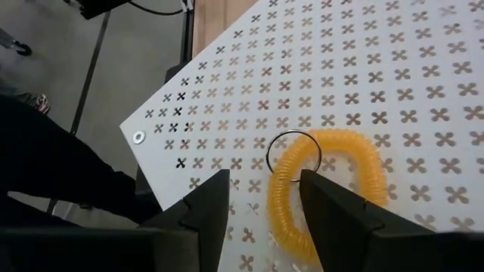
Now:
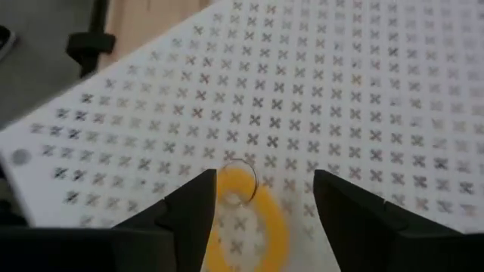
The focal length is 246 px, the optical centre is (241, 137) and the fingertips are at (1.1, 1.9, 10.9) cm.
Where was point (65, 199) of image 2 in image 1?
[175, 165]
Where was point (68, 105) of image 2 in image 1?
[169, 91]
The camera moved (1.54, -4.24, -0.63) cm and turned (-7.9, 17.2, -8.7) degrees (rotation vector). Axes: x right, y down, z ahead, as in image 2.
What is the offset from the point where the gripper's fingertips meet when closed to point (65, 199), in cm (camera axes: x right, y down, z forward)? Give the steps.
Same point in image 1: (175, 165)
Lens distortion: small
Without the rotation = (175, 165) rotated by (7.9, -17.2, 8.7) degrees = (85, 114)
Disparity in y = 114 - 199 = -85 px
Pixels from centre = 114 - 137 = -23 px
Depth = (focal length · move down - pixels from centre · move ahead) / disparity = (246 · (-4.24) - (-23) · (-0.63)) / (-85) = (-1043.04 - 14.49) / (-85) = -1057.53 / (-85) = 12.4 cm
Right of the camera = (x - centre x) · depth / focal length = (65 - 241) · 12.4 / 246 = -8.9 cm
Down from the camera = (y - centre y) · depth / focal length = (199 - 137) · 12.4 / 246 = 3.1 cm
From the fingertips = (right, down, depth) - fingertips = (-8.9, 3.1, 12.4) - (1.1, 1.9, 10.9) = (-10.0, 1.2, 1.5) cm
Would closing now pinch that exact spot? no
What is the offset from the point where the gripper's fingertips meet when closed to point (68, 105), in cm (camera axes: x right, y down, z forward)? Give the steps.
Same point in image 1: (169, 91)
Lens distortion: small
Without the rotation = (169, 91) rotated by (7.9, -17.2, 8.7) degrees = (86, 26)
Disparity in y = 26 - 105 = -79 px
Pixels from centre = 26 - 137 = -111 px
Depth = (focal length · move down - pixels from centre · move ahead) / disparity = (246 · (-4.24) - (-111) · (-0.63)) / (-79) = (-1043.04 - 69.93) / (-79) = -1112.97 / (-79) = 14.1 cm
Right of the camera ≈ -10.1 cm
Down from the camera ≈ -1.8 cm
From the fingertips = (right, down, depth) - fingertips = (-10.1, -1.8, 14.1) - (1.1, 1.9, 10.9) = (-11.2, -3.7, 3.2) cm
Would closing now pinch that exact spot? no
